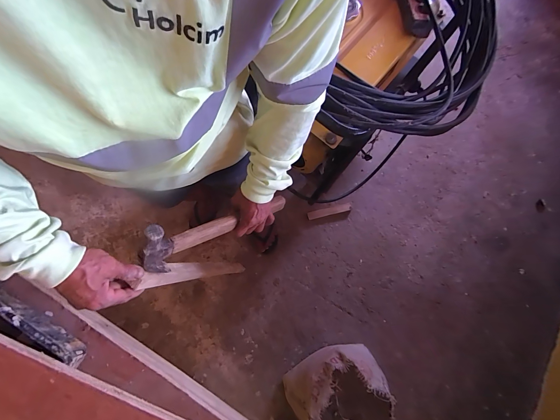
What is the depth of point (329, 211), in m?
1.193
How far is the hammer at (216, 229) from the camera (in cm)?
53.9
